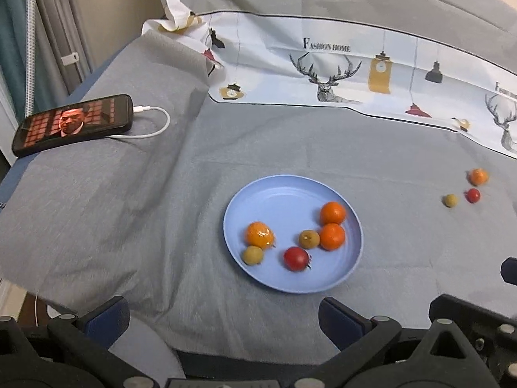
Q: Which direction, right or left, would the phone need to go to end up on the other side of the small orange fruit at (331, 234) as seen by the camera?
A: right
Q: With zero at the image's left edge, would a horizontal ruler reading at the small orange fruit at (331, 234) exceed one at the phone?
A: yes
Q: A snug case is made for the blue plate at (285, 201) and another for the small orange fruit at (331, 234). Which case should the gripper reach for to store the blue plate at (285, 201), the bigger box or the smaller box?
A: the bigger box
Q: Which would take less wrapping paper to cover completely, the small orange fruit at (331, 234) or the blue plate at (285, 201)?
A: the small orange fruit
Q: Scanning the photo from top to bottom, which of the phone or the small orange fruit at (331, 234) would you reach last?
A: the small orange fruit
